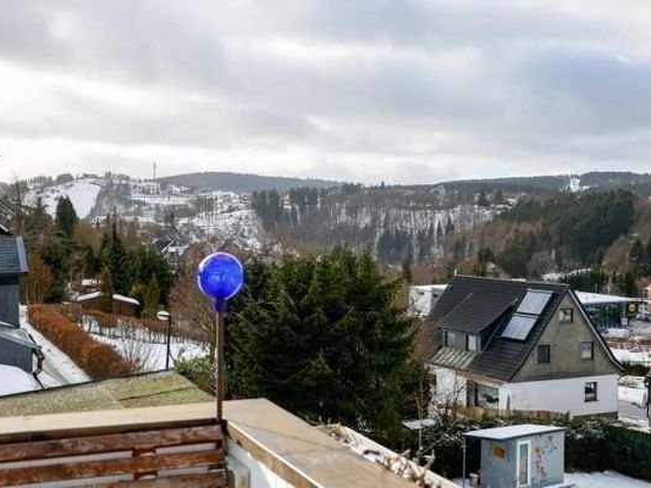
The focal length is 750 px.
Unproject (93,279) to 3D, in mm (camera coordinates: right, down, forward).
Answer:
(-14109, 2193, 45605)

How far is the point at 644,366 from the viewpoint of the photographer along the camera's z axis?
34.9 meters

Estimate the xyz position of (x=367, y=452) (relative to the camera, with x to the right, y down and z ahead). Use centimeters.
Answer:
(22, 109, 393)

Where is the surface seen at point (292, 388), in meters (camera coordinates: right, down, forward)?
(-0.61, 2.67, 13.79)

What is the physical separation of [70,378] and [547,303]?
50.2ft

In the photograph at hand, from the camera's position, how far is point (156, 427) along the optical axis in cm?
352

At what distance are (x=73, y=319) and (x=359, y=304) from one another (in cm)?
1715

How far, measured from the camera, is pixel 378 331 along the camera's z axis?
1456 centimetres

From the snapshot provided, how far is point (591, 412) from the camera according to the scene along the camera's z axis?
24982 millimetres

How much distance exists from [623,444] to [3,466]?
17421 millimetres

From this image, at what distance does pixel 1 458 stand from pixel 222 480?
975 millimetres

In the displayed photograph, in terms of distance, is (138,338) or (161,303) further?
(161,303)

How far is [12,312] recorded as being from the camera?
1672cm

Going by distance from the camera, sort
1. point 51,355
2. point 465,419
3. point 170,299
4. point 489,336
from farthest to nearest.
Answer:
point 170,299
point 489,336
point 51,355
point 465,419

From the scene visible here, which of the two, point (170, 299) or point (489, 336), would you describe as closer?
point (489, 336)

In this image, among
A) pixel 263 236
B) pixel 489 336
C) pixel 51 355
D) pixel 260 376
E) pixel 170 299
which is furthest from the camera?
pixel 263 236

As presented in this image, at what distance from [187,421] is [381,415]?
10.9 m

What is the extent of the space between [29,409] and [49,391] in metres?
1.65

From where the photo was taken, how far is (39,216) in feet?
160

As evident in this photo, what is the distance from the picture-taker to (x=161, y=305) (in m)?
37.7

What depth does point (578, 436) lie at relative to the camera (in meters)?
17.8

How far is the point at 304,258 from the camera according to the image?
15871 millimetres

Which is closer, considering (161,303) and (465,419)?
(465,419)
